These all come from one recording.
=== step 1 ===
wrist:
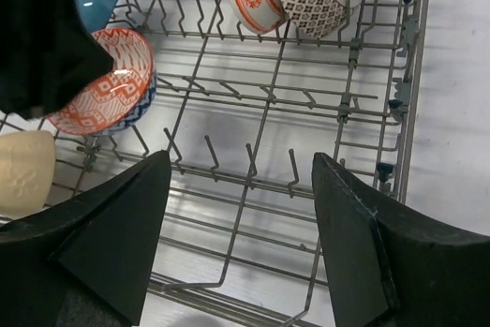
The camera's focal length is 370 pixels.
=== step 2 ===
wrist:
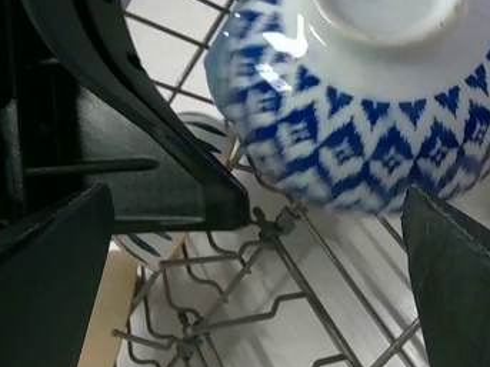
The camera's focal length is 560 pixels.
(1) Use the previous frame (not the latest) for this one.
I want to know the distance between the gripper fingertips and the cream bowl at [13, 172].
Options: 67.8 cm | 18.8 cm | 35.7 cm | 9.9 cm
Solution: 35.7 cm
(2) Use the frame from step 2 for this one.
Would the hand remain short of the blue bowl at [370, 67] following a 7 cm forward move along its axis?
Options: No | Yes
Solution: No
